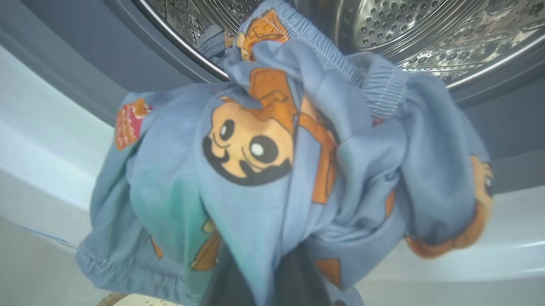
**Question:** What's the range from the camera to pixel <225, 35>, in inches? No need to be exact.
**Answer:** 10in

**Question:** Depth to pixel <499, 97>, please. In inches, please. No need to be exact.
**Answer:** 4in

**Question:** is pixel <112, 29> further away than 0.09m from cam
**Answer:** yes

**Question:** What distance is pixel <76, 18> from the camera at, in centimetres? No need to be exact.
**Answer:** 10cm

